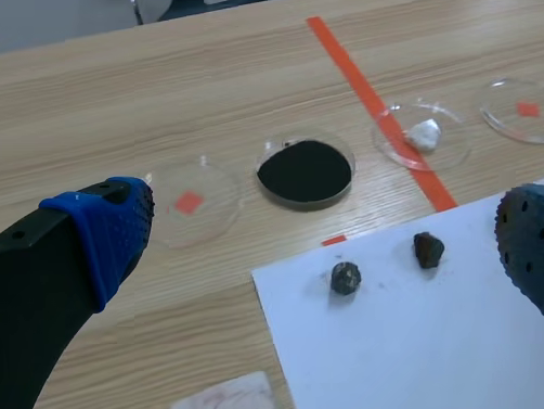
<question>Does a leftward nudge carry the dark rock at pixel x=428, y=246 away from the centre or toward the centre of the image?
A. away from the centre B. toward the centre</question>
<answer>B</answer>
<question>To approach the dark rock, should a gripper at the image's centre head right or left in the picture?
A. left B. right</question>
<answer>B</answer>
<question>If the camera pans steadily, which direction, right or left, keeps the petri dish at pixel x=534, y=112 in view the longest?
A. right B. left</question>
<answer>A</answer>
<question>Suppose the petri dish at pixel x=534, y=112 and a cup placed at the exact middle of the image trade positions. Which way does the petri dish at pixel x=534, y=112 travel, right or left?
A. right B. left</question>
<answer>B</answer>
